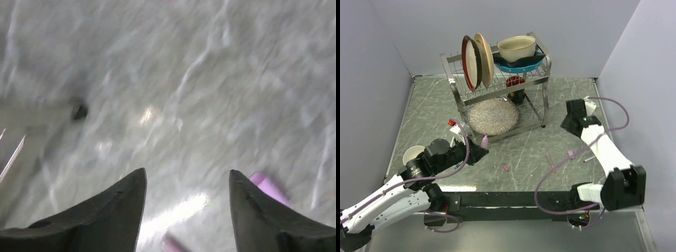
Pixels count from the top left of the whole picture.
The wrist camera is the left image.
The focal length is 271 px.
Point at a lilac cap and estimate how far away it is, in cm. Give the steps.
Pixel: (267, 186)
Endpoints: (253, 174), (289, 201)
Span in pixels = √((289 - 253)² + (201 - 174)²) = 45 px
Actual span ≈ 4.5 cm
Distance = focal length × actual span / span in pixels = 271 × 4.5 / 45 = 27.1 cm
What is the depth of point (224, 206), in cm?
27.6
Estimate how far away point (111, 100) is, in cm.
26.9
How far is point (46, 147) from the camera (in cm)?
28.6
